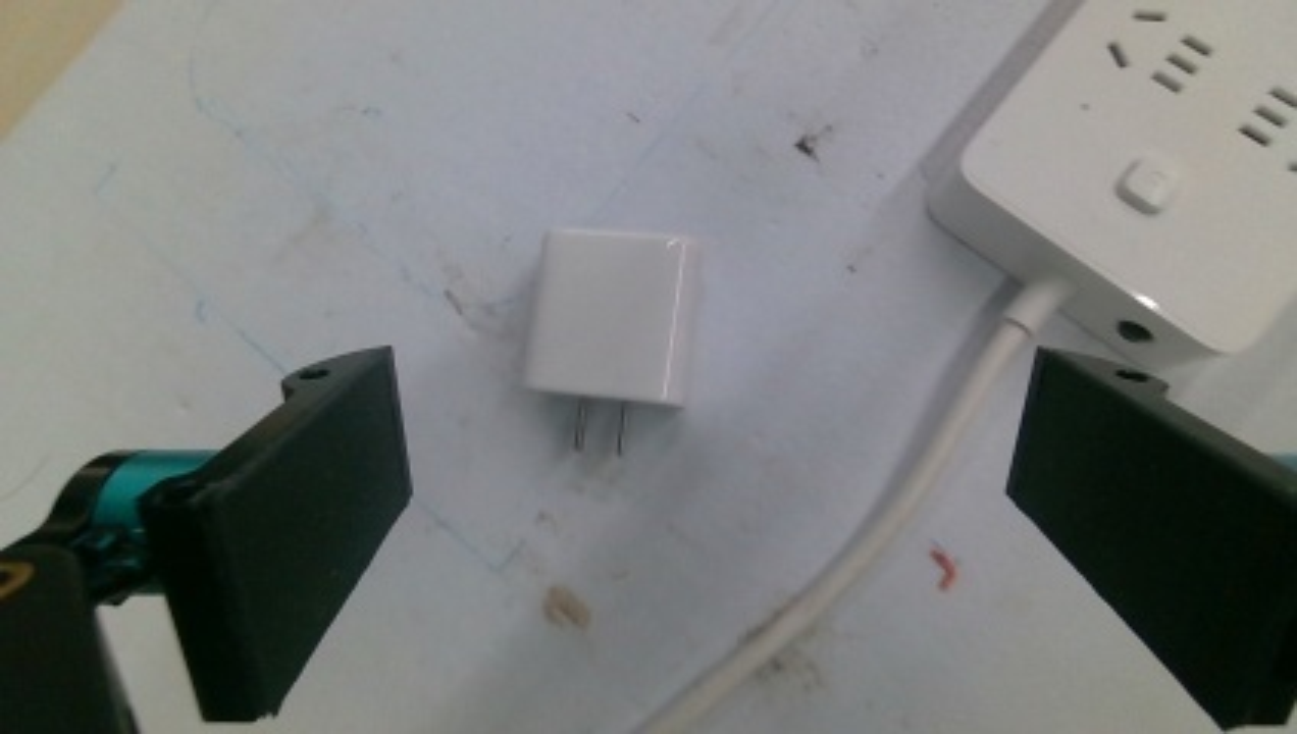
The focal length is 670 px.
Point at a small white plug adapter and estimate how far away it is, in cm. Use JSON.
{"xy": [613, 322], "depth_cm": 18.9}
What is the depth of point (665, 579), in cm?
20.1
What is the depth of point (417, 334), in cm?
22.3
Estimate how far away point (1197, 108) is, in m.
0.174
